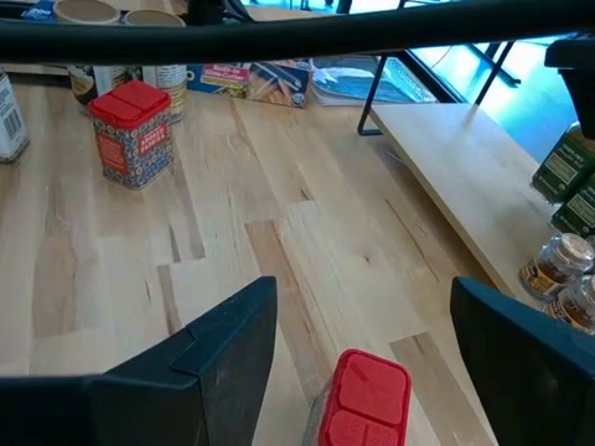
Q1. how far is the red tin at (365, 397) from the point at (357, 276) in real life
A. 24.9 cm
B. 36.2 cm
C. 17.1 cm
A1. C

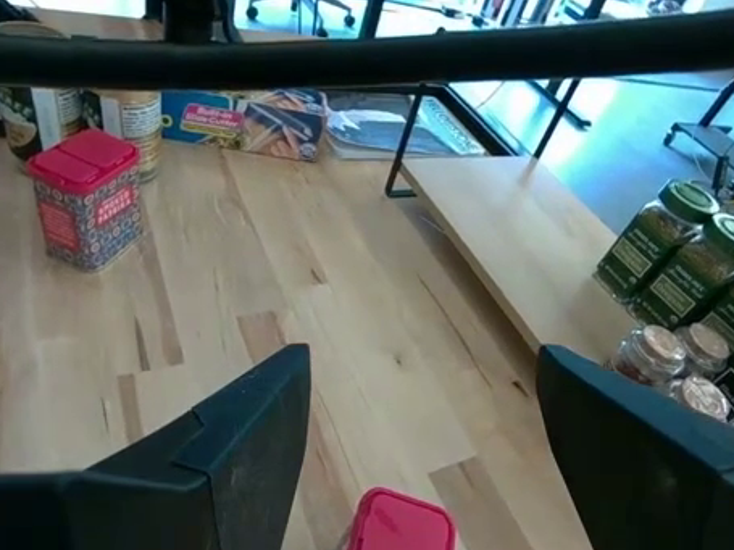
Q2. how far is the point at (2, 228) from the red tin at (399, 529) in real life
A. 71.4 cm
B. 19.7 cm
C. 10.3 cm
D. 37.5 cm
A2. D

